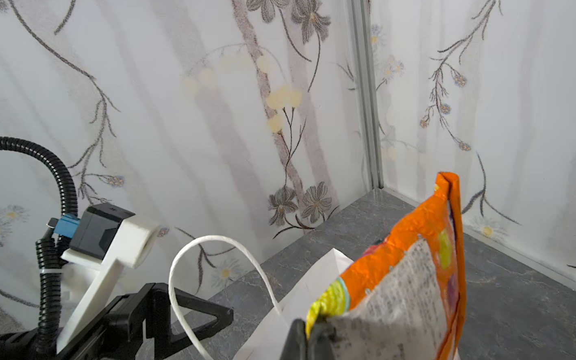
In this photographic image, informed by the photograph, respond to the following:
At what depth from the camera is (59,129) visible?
45.4cm

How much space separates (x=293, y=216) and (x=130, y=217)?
542 millimetres

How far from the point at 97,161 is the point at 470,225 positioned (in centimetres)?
76.3

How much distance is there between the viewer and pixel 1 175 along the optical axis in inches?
17.32

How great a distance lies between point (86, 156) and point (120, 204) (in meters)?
0.10

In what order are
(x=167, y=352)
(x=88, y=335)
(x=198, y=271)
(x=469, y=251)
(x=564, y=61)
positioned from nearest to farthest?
(x=88, y=335) → (x=167, y=352) → (x=564, y=61) → (x=469, y=251) → (x=198, y=271)

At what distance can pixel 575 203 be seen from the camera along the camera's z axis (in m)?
0.42

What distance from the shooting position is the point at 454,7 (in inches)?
18.08

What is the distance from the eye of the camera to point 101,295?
8.32 inches

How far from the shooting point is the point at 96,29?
17.09 inches

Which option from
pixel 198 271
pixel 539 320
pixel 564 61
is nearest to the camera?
pixel 564 61

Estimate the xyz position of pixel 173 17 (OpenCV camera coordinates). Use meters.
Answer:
(-0.188, -0.254, 0.473)

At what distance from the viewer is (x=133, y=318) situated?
0.24 meters

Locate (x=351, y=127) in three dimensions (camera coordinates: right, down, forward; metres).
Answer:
(0.173, -0.133, 0.732)

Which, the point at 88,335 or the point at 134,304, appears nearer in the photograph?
the point at 88,335

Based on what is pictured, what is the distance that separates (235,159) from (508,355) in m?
0.57

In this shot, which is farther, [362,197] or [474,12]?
[362,197]

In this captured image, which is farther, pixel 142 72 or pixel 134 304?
pixel 142 72

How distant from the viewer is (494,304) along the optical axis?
0.45 m

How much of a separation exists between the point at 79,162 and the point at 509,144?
745mm

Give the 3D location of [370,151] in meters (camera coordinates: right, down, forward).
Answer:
(0.239, -0.076, 0.769)

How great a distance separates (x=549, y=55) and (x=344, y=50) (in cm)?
38.4

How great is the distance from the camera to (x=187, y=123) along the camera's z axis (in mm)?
538
